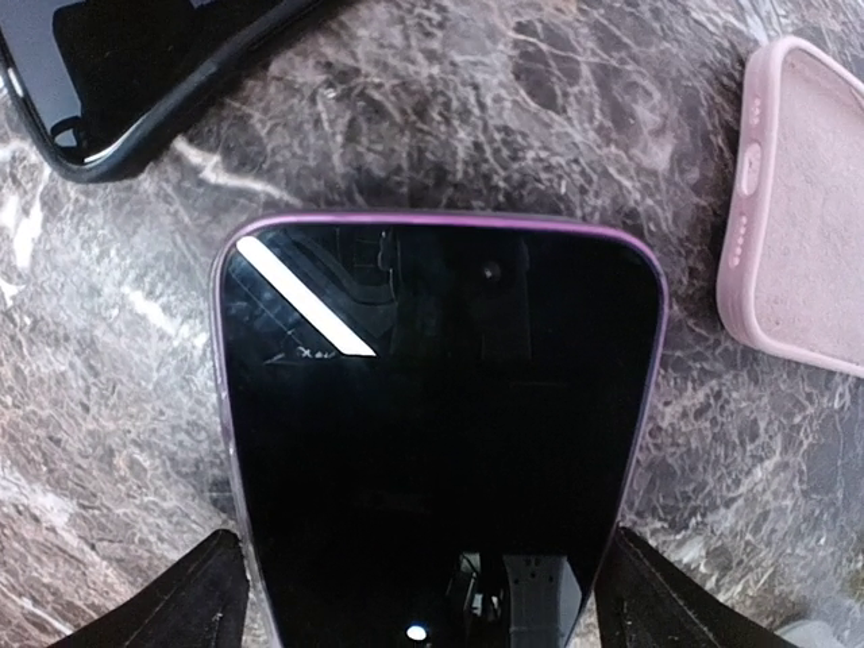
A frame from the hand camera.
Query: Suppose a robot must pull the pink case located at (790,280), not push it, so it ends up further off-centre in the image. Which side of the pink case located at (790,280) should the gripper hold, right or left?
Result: right
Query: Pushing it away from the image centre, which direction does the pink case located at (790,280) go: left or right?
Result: right
